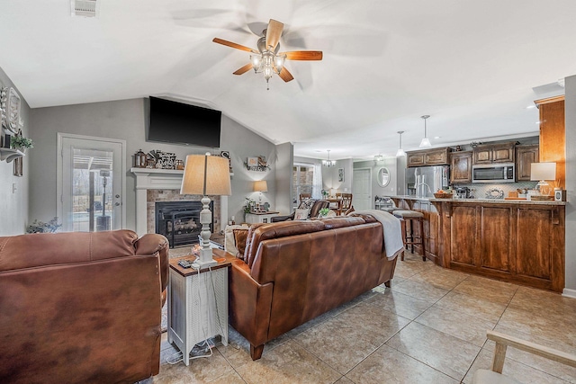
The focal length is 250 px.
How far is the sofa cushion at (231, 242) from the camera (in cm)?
230.7
